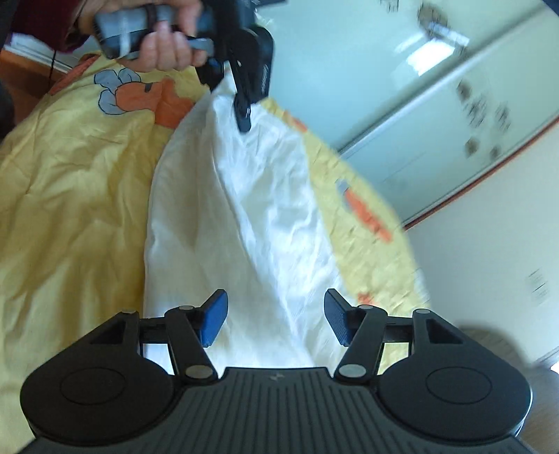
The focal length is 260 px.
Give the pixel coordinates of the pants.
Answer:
[245, 224]

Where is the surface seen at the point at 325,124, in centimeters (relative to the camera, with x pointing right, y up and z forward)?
(21.2, 48.2, 107.5)

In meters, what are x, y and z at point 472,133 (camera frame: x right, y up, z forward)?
(0.978, 0.502, 0.968)

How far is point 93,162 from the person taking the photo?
180mm

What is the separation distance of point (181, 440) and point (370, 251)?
53.8cm

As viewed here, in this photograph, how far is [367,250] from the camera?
51.8 centimetres

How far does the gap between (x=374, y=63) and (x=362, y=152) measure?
0.415 metres

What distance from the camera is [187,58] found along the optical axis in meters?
0.195

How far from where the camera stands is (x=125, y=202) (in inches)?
7.64

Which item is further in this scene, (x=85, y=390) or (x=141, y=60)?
(x=141, y=60)

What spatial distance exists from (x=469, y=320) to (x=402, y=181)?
33.11 inches

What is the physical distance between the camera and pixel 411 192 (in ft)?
4.372

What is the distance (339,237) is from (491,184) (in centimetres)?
136.5

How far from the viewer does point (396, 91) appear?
89.9 cm

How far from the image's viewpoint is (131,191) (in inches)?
8.01

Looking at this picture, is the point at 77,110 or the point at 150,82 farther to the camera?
the point at 150,82

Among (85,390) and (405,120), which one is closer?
(85,390)

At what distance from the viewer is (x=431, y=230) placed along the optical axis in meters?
1.372
